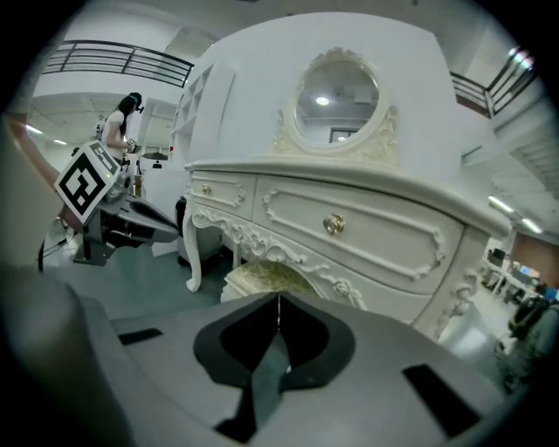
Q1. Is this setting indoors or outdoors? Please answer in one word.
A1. Indoors

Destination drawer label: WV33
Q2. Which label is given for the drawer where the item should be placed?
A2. Drawer label WV33

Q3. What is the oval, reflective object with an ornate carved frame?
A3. It is a mirror.

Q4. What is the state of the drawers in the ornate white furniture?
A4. They are shut.

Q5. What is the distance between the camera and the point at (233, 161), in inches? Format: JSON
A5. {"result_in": 12.3}

